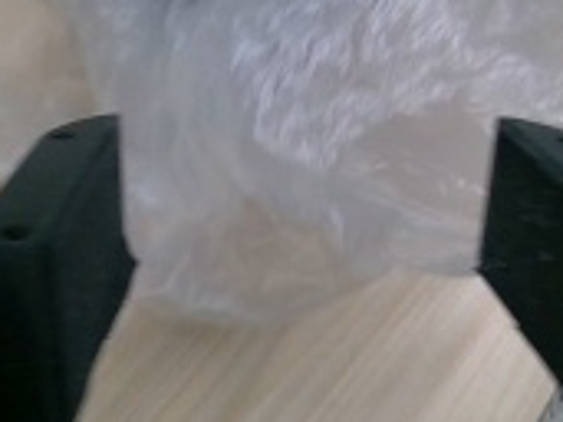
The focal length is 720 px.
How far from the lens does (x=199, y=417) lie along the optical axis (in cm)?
19.3

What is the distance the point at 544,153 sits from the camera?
0.09 m

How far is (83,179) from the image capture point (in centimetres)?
8.6

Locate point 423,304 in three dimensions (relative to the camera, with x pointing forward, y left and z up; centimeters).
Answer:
(21.2, -4.1, -2.7)

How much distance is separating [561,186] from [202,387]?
0.431 ft

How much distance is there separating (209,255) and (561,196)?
11.8 cm

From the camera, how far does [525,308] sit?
0.10 meters

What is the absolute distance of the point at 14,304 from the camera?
74mm

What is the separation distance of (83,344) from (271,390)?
0.395 feet

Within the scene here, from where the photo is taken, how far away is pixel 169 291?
0.19 metres

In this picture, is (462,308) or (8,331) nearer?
(8,331)

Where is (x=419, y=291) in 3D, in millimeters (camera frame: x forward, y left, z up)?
(213, -40, -23)

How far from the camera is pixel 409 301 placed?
0.21 m

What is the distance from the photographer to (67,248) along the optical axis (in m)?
0.08
